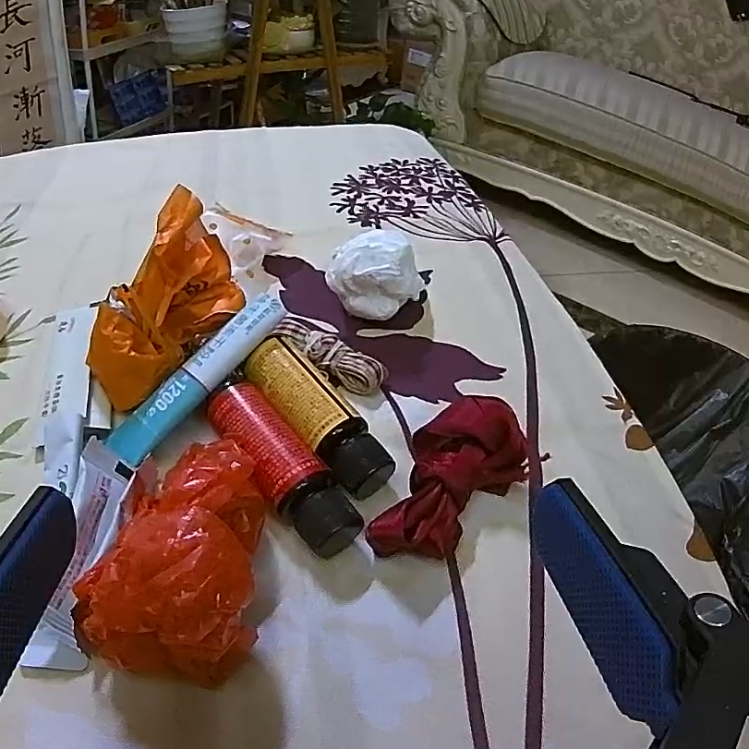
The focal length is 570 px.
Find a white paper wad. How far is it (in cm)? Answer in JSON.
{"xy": [377, 275], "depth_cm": 24.9}
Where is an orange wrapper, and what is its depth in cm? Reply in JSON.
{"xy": [163, 307], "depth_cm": 22.4}
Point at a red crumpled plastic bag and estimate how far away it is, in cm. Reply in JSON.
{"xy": [172, 588], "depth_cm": 12.8}
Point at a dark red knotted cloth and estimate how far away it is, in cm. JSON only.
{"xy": [457, 476], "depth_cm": 18.1}
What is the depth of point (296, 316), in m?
0.277
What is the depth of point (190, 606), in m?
0.127
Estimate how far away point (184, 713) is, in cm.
13.7
